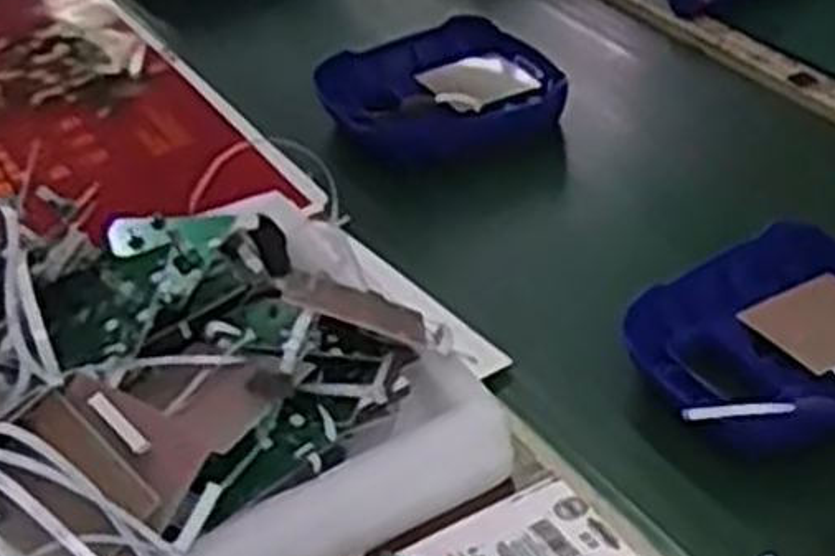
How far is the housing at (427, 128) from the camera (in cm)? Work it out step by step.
Edges: (338, 131), (554, 64)
Real size: about 18.2 cm
Apparent size = sqrt((554 - 338)^2 + (131 - 64)^2) = 226 px
Focal length: about 1240 px
Distance from the camera = focal length * real size / apparent size = 1240 * 18.2 / 226 = 99.9 cm
